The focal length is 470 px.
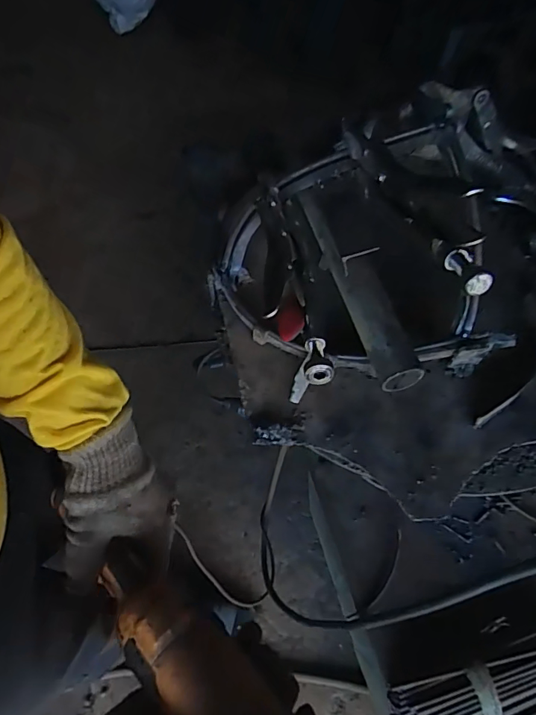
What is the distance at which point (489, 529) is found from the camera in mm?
621

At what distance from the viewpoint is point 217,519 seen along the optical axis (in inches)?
44.88

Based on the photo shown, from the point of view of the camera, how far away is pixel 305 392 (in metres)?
0.37

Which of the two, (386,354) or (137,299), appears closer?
(386,354)

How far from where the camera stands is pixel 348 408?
1.201ft

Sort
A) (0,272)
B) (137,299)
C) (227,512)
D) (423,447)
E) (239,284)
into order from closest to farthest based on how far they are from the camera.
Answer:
(0,272), (423,447), (239,284), (227,512), (137,299)

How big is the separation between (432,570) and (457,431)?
1.105ft

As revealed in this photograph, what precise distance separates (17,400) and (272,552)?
0.86 m

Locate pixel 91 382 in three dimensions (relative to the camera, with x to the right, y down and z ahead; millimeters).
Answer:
(-137, 19, 363)

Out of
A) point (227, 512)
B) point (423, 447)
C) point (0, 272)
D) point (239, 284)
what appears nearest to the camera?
point (0, 272)

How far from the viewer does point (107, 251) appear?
1.63 metres

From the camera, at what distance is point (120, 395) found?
383 mm

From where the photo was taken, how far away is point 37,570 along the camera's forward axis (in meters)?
0.55

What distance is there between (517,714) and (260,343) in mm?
506

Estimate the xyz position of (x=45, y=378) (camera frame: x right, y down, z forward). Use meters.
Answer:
(-0.160, 0.015, 0.334)

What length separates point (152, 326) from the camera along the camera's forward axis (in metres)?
1.58

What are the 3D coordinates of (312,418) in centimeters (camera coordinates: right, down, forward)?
(3.4, 4.8, 36.2)

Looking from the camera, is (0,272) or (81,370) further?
(81,370)

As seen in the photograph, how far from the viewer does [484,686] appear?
51.1 centimetres

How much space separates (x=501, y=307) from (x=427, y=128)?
0.576 feet

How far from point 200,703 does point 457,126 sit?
1.396 ft

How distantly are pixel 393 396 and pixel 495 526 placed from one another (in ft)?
1.25
